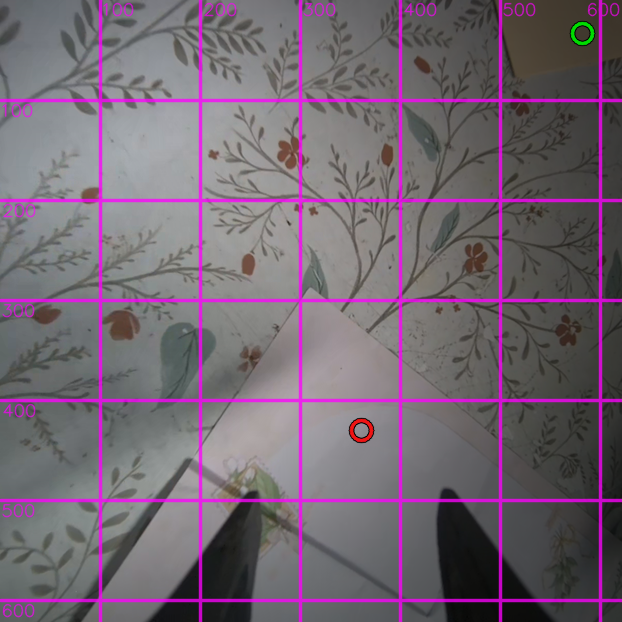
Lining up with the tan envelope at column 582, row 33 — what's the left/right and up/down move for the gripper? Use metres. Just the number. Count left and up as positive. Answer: -0.148, +0.135
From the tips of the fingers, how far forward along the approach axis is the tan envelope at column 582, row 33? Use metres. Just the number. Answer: 0.201
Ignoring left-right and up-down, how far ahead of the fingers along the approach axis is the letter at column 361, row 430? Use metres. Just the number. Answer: 0.062
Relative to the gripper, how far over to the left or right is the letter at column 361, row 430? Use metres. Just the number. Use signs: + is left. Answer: -0.008
